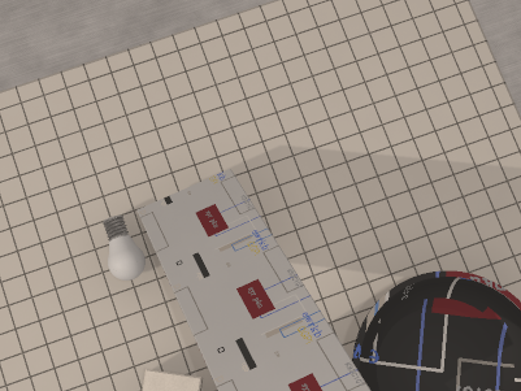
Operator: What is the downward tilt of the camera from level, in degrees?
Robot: 77°
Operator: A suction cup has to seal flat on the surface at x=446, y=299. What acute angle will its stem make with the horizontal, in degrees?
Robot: 46°
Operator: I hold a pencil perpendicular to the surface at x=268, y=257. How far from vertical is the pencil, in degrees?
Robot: 40°
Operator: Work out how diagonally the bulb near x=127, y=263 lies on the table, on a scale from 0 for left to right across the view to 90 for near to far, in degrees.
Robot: 71°
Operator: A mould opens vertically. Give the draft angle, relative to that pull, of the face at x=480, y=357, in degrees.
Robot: 90°
